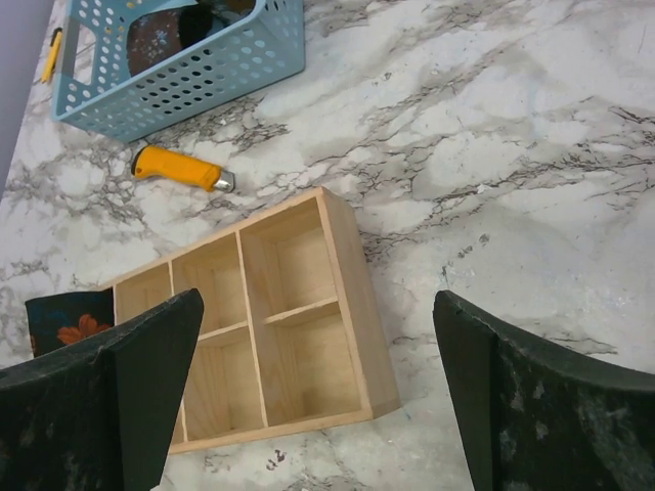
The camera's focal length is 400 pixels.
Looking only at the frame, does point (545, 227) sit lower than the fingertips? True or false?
False.

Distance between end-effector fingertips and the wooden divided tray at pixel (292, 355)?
Approximately 18.8 cm.

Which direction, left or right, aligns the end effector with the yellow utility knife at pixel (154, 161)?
Left.

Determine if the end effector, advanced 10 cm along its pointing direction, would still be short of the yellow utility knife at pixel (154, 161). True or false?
True.

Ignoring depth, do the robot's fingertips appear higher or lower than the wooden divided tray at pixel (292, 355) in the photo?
Higher.

